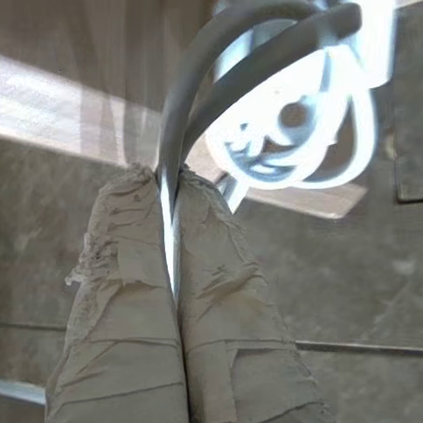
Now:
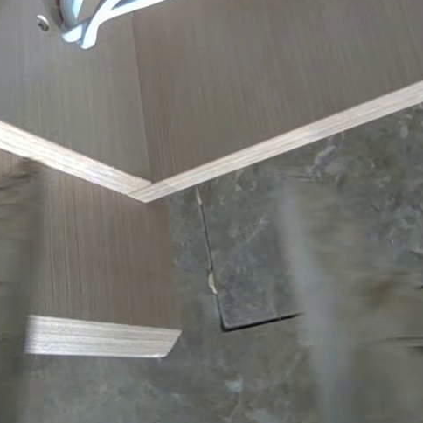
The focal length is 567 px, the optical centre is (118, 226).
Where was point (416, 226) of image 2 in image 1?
out of view
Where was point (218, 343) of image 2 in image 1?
[389, 217]
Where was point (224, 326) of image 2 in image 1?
[399, 198]
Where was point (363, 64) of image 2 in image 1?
out of view
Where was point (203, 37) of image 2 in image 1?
out of view
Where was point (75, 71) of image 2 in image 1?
out of view
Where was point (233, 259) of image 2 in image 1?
out of view
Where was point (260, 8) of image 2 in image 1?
out of view
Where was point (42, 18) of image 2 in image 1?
out of view
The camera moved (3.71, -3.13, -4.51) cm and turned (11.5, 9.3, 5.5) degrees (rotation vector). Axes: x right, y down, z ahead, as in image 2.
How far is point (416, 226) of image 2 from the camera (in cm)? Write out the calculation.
Same point in image 1: out of view, so can't triangulate
Estimated depth ≈ 33.5 cm
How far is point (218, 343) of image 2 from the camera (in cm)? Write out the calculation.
Same point in image 1: (389, 217)
Lens distortion: small
Corrected for the turn = (389, 217) rotated by (-11.5, -9.3, -5.5) degrees = (289, 308)
Disparity in x = 289 - 218 = 71 px
Pixels from centre = 289 - 118 = 171 px
Depth = (focal length * move right - pixels from centre * move ahead) / disparity = (567 * 3.71 - 171 * (-4.51)) / 71 = (2103.57 - (-771.21)) / 71 = 2874.78 / 71 = 40.5 cm
